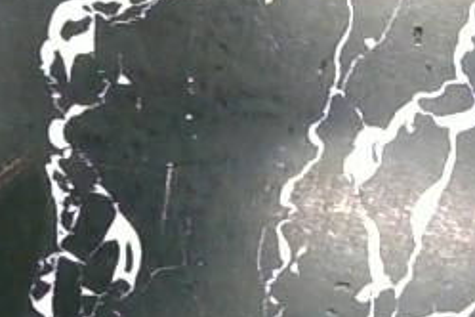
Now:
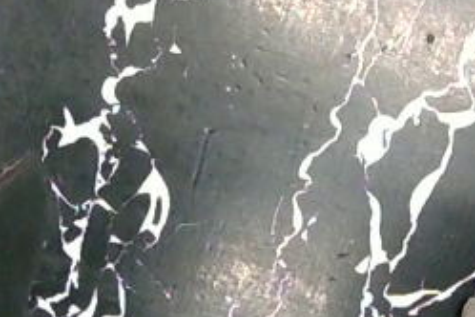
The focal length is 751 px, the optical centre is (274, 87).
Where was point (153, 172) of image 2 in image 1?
[118, 217]
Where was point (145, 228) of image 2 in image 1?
[118, 277]
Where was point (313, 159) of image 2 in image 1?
[295, 184]
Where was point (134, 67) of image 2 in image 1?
[80, 105]
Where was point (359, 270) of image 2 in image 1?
[360, 298]
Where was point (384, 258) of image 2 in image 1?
[388, 284]
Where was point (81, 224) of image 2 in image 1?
[48, 279]
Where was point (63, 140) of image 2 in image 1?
hidden
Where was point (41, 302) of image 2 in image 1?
out of view
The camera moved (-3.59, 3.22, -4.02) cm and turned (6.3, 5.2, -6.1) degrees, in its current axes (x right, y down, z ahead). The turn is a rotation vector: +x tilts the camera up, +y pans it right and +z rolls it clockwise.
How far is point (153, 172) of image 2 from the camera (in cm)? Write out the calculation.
Match in image 1: (118, 217)
Lens distortion: small
Without the rotation = (118, 217) rotated by (-6.3, -5.2, 6.1) degrees = (22, 286)
Shift in x = 22 − 153 = -131 px
Pixels from centre = 22 − 274 = -252 px
Depth = (focal length × move right − pixels from centre × move ahead) / shift = (751 × (-3.59) − (-252) × (-4.02)) / (-131) = (-2696.09 − 1013.04) / (-131) = -3709.13 / (-131) = 28.3 cm
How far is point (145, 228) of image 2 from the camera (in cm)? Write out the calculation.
Match in image 1: (118, 277)
Lens distortion: small
Without the rotation = (118, 277) rotated by (-6.3, -5.2, 6.1) degrees = (13, 351)
Shift in x = 13 − 145 = -132 px
Pixels from centre = 13 − 274 = -261 px
Depth = (focal length × move right − pixels from centre × move ahead) / shift = (751 × (-3.59) − (-261) × (-4.02)) / (-132) = (-2696.09 − 1049.22) / (-132) = -3745.31 / (-132) = 28.4 cm
